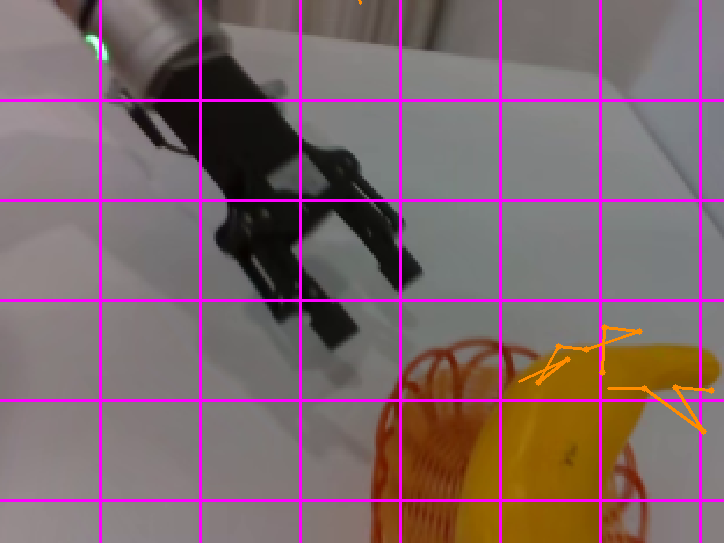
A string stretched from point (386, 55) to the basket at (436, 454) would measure 42.0 centimeters.
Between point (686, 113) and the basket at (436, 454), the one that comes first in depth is the basket at (436, 454).
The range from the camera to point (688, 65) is 60.4 centimeters.
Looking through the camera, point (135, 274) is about 39.1 centimeters away.
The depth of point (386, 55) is 64.0 centimeters.
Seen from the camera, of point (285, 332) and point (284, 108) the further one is point (284, 108).
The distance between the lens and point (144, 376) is 34.7 centimeters.
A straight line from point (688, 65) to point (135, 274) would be 49.8 centimeters long.
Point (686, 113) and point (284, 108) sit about 34.9 centimeters from each other.
